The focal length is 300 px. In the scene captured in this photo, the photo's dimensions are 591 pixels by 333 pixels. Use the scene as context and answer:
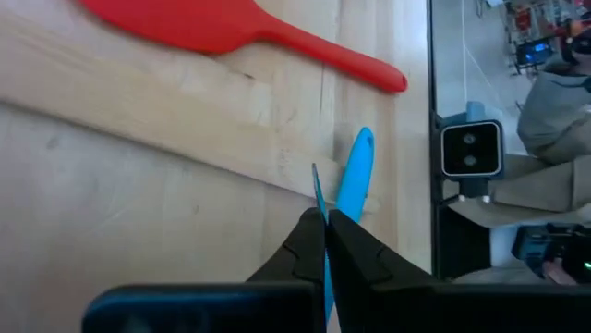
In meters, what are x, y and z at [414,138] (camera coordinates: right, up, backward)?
(0.093, 0.025, -0.238)

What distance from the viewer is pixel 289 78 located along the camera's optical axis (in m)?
0.14

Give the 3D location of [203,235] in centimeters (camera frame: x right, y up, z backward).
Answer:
(-3.2, -2.3, -10.2)

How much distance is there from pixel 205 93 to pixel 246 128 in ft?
0.07

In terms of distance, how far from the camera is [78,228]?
0.08 m

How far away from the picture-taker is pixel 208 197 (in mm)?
103

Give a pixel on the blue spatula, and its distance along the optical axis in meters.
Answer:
(352, 180), 0.155 meters

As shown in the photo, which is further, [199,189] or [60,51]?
[199,189]

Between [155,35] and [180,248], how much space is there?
6.7 centimetres

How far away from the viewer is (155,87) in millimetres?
93

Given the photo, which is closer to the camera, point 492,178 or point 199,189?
point 199,189

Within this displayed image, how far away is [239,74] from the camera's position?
0.12 metres

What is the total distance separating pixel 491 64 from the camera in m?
2.79

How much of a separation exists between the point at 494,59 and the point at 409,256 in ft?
10.92

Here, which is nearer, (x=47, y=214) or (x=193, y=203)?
(x=47, y=214)

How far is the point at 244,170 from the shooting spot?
11.1 cm

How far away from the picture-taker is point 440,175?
0.26 m

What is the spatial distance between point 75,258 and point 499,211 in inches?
27.27
